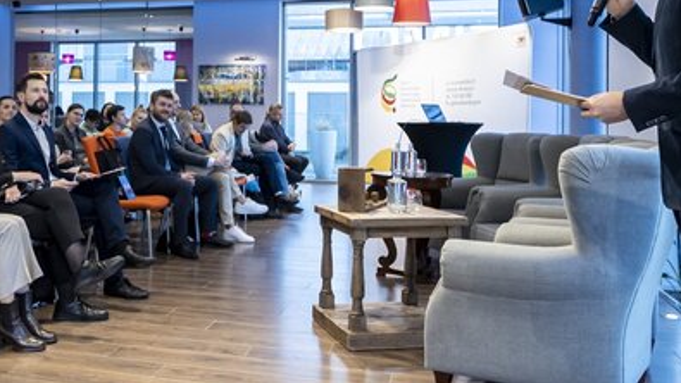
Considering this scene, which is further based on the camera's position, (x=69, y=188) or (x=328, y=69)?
(x=328, y=69)

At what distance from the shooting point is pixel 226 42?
548 inches

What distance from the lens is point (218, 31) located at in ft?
45.7

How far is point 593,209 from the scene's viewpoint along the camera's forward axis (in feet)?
9.57

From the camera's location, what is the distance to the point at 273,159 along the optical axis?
393 inches

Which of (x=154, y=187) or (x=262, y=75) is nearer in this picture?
(x=154, y=187)

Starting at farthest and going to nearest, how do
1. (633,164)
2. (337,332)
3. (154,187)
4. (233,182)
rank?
(233,182), (154,187), (337,332), (633,164)

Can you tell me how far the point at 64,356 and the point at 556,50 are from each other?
29.3ft

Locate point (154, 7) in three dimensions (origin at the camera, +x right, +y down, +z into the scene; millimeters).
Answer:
(-3539, -3481, 14556)

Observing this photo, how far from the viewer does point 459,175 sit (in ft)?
21.9

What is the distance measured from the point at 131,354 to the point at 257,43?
10702mm

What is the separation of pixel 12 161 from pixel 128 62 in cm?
1079

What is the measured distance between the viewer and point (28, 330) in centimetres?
374

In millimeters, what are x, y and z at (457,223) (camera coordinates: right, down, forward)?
(557, 148, 4161)

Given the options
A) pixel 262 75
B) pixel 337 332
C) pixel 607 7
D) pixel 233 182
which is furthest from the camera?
pixel 262 75

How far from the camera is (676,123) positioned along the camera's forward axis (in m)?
2.18

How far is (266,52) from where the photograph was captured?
13834 mm

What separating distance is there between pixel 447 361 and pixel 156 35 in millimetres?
13144

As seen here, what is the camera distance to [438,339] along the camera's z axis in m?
3.20

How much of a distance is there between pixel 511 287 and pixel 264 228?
580 cm

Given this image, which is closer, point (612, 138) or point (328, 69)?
point (612, 138)

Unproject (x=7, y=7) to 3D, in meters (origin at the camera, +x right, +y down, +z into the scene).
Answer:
(-6.43, -3.54, 14.43)

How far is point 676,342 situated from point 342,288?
6.51 feet
